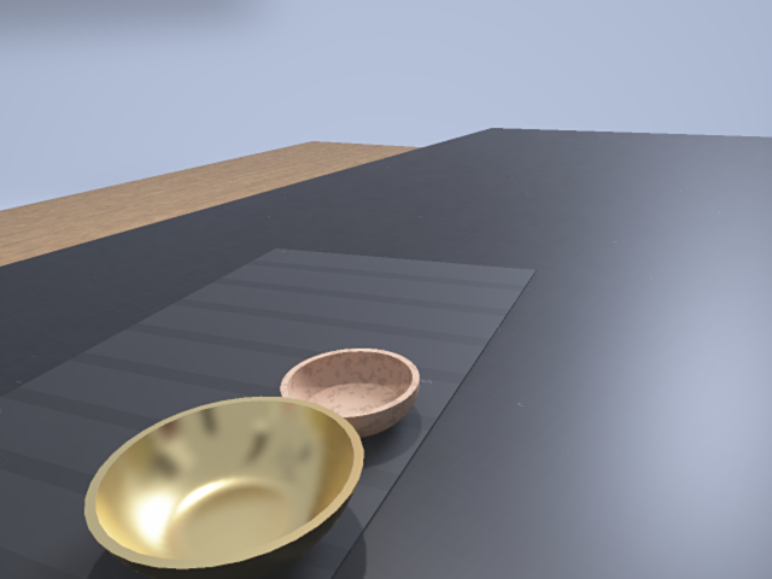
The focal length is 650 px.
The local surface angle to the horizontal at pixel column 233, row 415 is 68°.
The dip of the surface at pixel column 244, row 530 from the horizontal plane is 0°.
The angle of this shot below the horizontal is 21°.
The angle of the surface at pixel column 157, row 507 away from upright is 47°.
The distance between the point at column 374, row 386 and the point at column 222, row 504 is 0.089 m.
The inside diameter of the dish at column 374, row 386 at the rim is 0.051 m.
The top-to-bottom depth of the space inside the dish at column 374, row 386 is 0.013 m.
